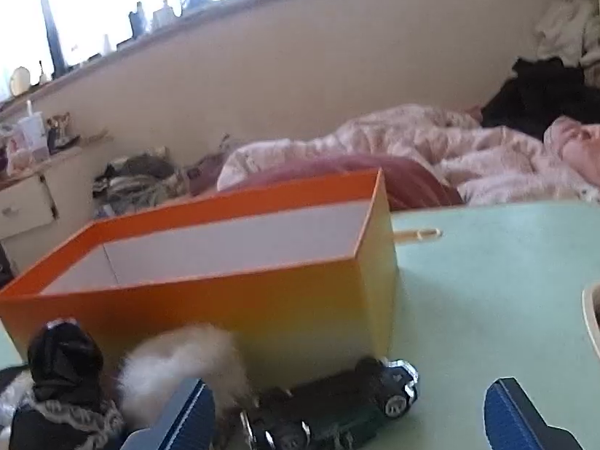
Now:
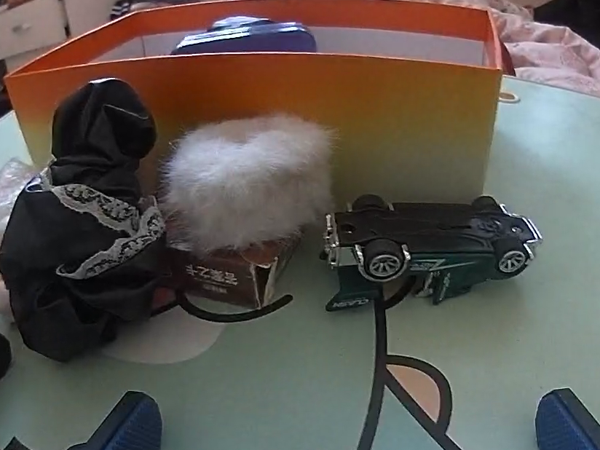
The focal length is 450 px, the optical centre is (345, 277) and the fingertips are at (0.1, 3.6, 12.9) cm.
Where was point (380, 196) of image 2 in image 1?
[279, 386]
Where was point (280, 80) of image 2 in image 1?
[194, 294]
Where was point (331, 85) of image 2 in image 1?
[234, 293]
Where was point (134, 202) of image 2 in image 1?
[96, 408]
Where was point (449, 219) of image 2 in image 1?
[341, 387]
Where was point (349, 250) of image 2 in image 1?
[261, 436]
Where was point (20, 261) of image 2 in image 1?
out of view
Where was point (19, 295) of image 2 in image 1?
out of view
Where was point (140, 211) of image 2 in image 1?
[102, 414]
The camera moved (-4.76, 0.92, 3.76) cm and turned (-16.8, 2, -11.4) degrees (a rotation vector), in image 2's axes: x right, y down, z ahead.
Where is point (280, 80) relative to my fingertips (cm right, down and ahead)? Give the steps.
Same point in image 1: (194, 294)
Lens distortion: large, but it has little effect on this depth
Without the rotation = (194, 294) rotated by (16.8, -2, 11.4) degrees = (183, 125)
Parallax in x = 183 − 280 = -97 px
Pixels from centre = 183 − 345 = -162 px
Depth = (focal length × move right − pixels from centre × move ahead) / parallax = (450 × (-4.76) − (-162) × 3.76) / (-97) = (-2142 − (-609.12)) / (-97) = -1532.88 / (-97) = 15.8 cm
Right of the camera ≈ -2.5 cm
Down from the camera ≈ -7.5 cm
Offset = (right, down, depth) − fingertips = (-2.5, -7.5, 15.8) − (0.1, 3.6, 12.9) = (-2.6, -11.1, 2.9) cm
Would closing now pinch that exact spot? no
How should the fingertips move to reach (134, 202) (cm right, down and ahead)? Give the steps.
Same point in image 1: (96, 408)
Lens distortion: too large to triangulate
Depth ≈ 13.4 cm
Right of the camera ≈ -6.9 cm
Down from the camera ≈ -2.5 cm
Offset = (right, down, depth) − fingertips = (-6.9, -2.5, 13.4) − (0.1, 3.6, 12.9) = (-7.0, -6.1, 0.5) cm
Would closing now pinch that exact spot? no
